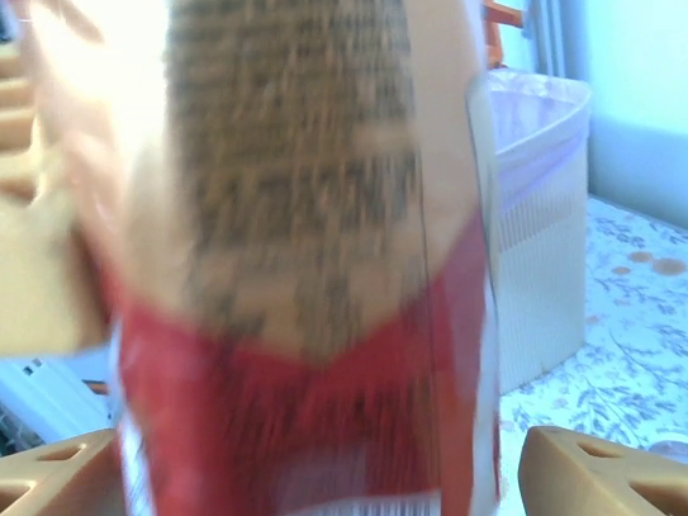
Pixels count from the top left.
please estimate depth for the spot at pixel 607,245
A) 74.9 cm
B) 45.2 cm
A
Find the depth of the spot at pixel 165,339.
A) 8.8 cm
B) 5.3 cm
B
Which one is less deep in the scene, the spot at pixel 442,406 or the spot at pixel 513,413?
A) the spot at pixel 513,413
B) the spot at pixel 442,406
B
Compare the depth of the spot at pixel 636,335 and the spot at pixel 172,455; which is closer to the camera?
A) the spot at pixel 172,455
B) the spot at pixel 636,335
A
Need depth of the spot at pixel 199,419 from the camera.
A) 5.4 cm
B) 8.1 cm
A
how far apart the spot at pixel 513,413 and the spot at pixel 199,419
A) 20.1 cm
B) 33.7 cm
C) 56.6 cm
D) 12.0 cm
C
